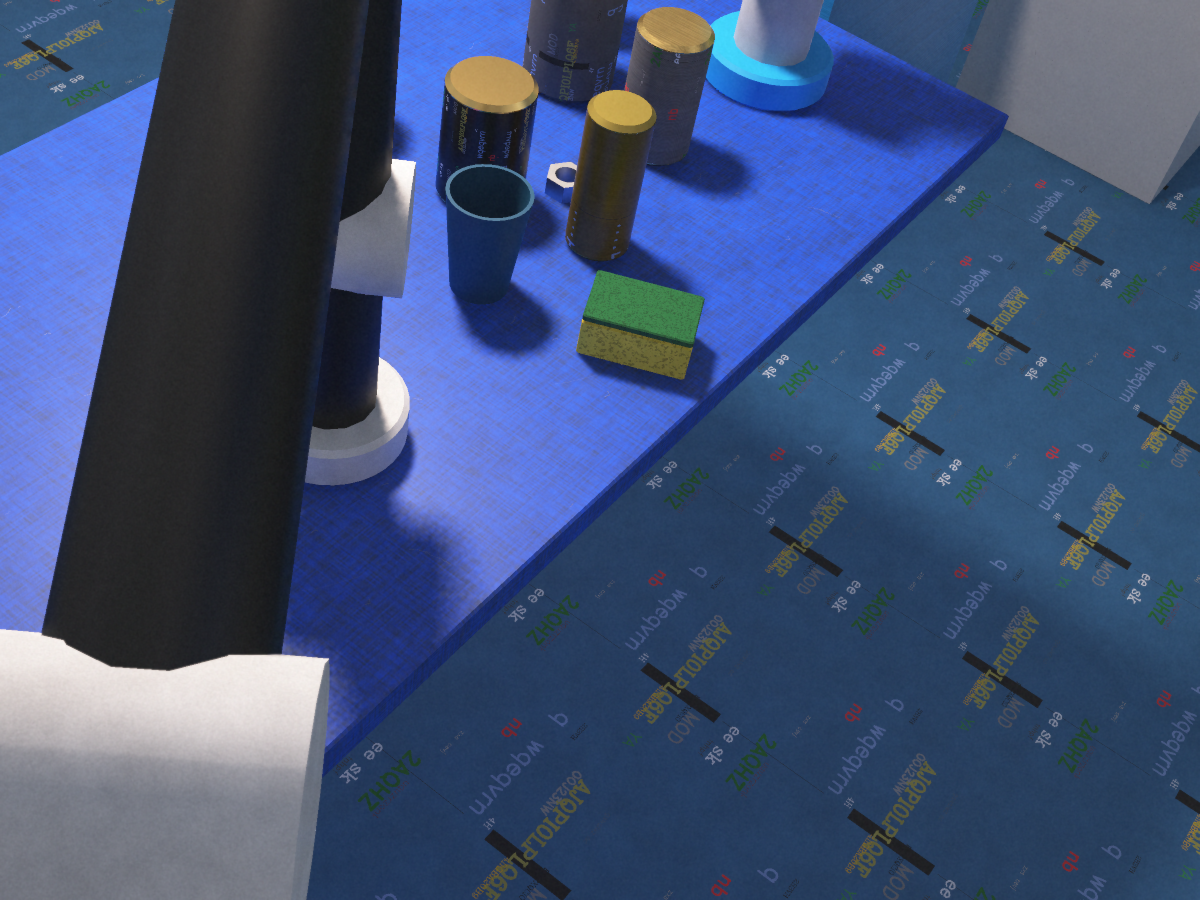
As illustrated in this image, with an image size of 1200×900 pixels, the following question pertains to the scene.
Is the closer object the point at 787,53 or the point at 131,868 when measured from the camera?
the point at 131,868

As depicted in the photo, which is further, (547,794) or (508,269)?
(547,794)

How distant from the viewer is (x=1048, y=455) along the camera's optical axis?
245.2cm

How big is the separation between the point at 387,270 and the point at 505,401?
22.7 cm

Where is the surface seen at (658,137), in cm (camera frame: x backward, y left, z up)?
(-128.7, -5.0, 26.9)

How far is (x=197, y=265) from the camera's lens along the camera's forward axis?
428 millimetres

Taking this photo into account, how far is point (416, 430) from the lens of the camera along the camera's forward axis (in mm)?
1063

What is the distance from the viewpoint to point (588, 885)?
1.823m

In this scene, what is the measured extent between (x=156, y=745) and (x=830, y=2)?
6.673ft

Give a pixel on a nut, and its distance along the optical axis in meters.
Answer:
(561, 181), 1.252 meters

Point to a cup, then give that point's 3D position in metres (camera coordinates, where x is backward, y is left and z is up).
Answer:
(483, 238), at (-1.102, 0.086, 0.156)

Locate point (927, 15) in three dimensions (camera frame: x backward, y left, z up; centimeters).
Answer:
(-260.8, -57.1, 75.7)

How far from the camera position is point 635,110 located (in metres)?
1.134

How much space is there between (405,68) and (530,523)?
53.3 centimetres

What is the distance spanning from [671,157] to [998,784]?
1.102 metres

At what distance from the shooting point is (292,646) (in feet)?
3.043

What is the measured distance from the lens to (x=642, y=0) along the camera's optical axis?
1.494m

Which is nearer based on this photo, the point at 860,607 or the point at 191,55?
the point at 191,55

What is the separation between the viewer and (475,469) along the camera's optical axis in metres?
1.047
